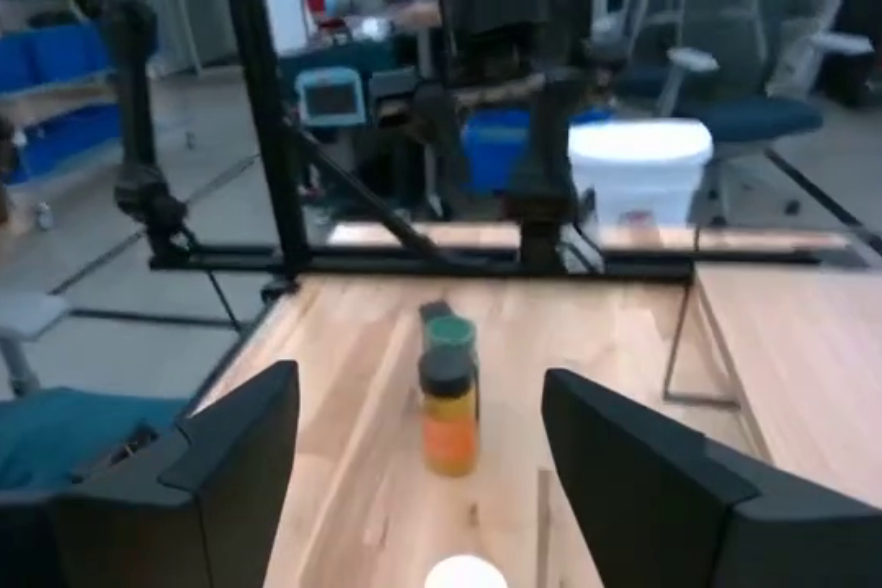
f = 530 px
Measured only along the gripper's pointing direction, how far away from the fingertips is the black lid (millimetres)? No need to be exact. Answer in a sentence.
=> The gripper's remaining advance to be level with the black lid is 288 mm.
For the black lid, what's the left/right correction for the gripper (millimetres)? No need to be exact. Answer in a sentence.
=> With respect to the gripper tips, the lateral displacement of the black lid is 47 mm right.
